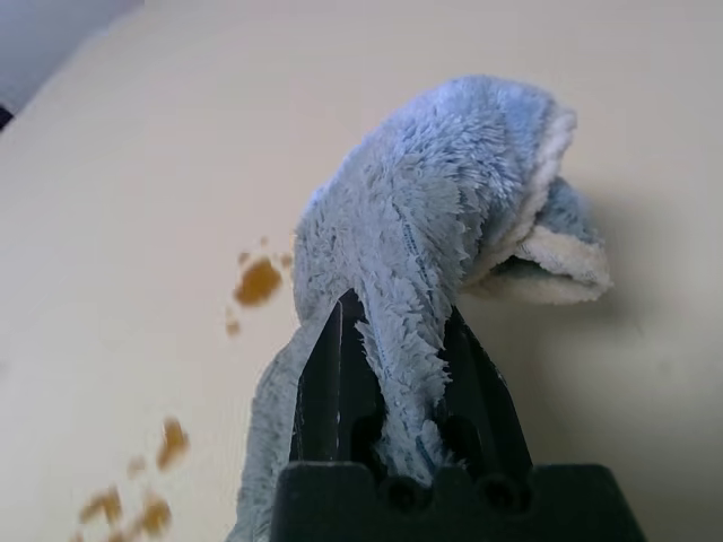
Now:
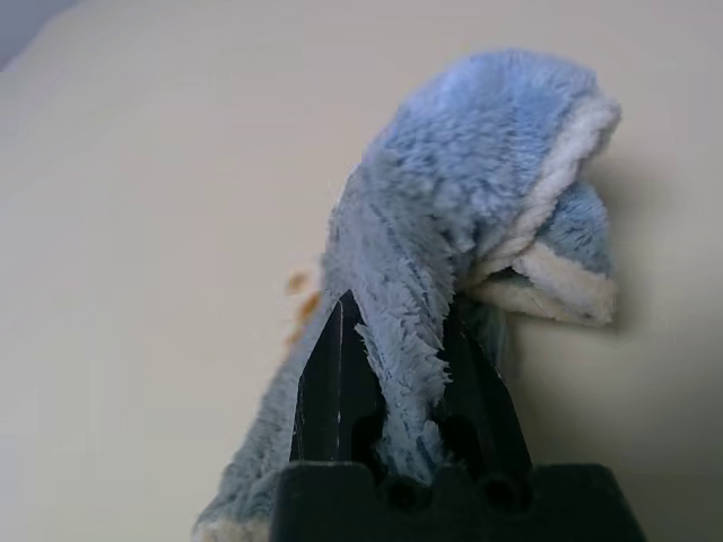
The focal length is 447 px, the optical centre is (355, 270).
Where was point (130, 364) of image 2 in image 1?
[127, 312]
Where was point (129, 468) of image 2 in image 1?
[122, 368]
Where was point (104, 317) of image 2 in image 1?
[112, 286]
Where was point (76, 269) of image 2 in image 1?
[93, 255]
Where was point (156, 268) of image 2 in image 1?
[148, 253]
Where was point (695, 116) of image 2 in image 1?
hidden
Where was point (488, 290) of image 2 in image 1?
moved
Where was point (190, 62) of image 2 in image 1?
[185, 103]
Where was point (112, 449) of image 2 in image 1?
[113, 360]
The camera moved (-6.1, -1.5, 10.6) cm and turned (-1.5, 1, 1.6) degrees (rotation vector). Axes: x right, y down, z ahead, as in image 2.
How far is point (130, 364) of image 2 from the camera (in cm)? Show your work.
Match in image 1: (127, 312)
Lens distortion: small
Corrected for the turn = (127, 312) rotated by (1.5, -1, -1.6) degrees = (119, 307)
Disparity in y = 307 - 364 = -57 px
Pixels from centre = 307 - 270 = 37 px
Depth = (focal length × move down - pixels from centre × move ahead) / disparity = (447 × (-1.5) - 37 × 10.6) / (-57) = (-670.5 - 392.2) / (-57) = -1062.7 / (-57) = 18.6 cm
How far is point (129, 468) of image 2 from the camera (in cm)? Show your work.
Match in image 1: (122, 368)
Lens distortion: small
Corrected for the turn = (122, 368) rotated by (1.5, -1, -1.6) degrees = (116, 363)
Disparity in y = 363 - 468 = -105 px
Pixels from centre = 363 - 270 = 93 px
Depth = (focal length × move down - pixels from centre × move ahead) / disparity = (447 × (-1.5) - 93 × 10.6) / (-105) = (-670.5 - 985.8) / (-105) = -1656.3 / (-105) = 15.8 cm
